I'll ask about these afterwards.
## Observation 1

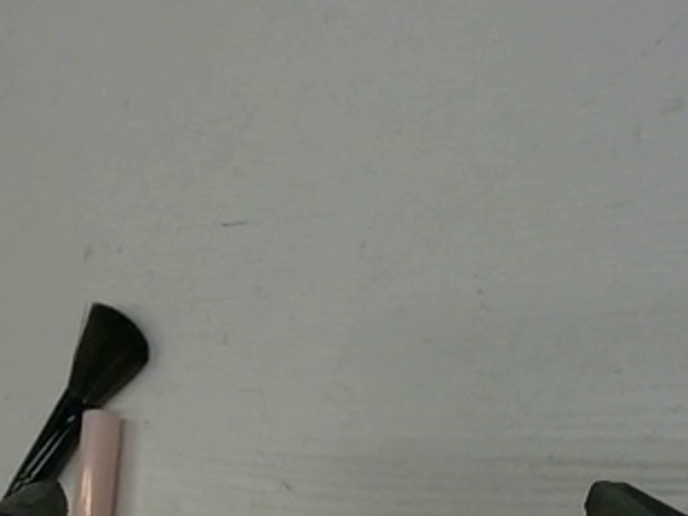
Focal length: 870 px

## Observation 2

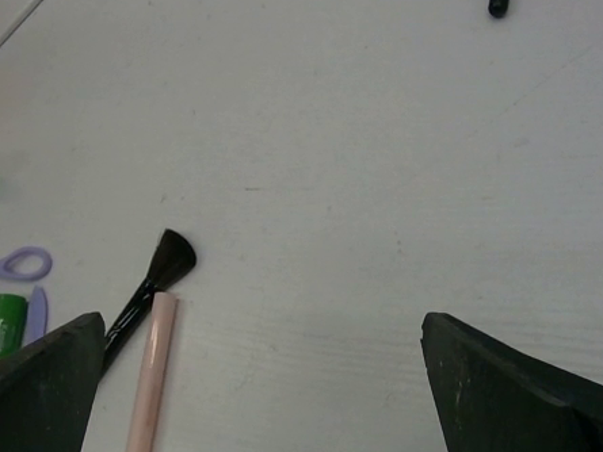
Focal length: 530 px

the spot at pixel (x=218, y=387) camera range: 27.7 cm
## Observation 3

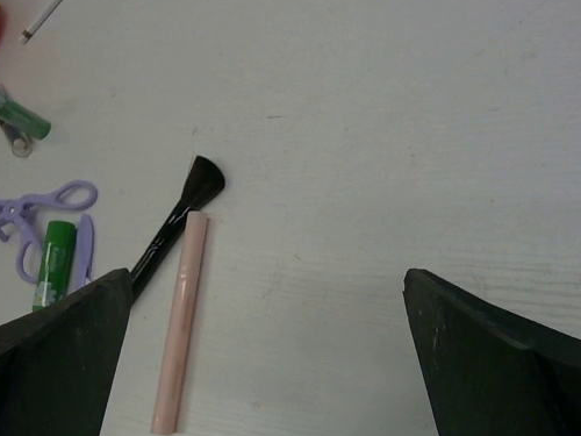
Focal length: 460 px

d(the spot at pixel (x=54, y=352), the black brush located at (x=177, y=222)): 20.1 cm
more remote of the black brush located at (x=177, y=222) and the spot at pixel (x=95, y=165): The spot at pixel (x=95, y=165)
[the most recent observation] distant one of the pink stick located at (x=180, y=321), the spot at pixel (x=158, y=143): The spot at pixel (x=158, y=143)
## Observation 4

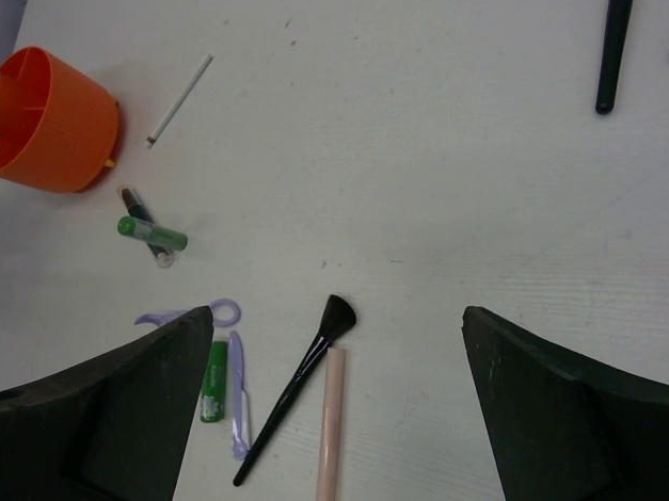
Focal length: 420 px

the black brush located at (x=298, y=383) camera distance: 32.7 cm
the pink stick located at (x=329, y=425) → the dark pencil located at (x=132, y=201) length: 32.4 cm
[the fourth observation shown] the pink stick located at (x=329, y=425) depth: 30.7 cm
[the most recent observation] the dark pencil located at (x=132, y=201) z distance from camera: 46.2 cm
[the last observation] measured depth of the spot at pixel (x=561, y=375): 8.3 cm
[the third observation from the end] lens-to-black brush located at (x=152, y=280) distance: 30.8 cm
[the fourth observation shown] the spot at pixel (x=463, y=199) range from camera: 30.9 cm
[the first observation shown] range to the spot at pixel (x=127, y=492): 28.4 cm
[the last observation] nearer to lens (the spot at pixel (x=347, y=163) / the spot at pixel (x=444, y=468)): The spot at pixel (x=444, y=468)
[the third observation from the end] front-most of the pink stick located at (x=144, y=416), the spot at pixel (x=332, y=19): The pink stick located at (x=144, y=416)
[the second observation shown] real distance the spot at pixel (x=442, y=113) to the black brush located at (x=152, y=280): 19.1 cm
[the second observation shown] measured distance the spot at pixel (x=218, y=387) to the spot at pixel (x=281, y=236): 9.0 cm
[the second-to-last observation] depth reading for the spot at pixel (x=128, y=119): 35.6 cm
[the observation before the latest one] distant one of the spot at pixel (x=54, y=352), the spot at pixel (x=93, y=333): The spot at pixel (x=93, y=333)
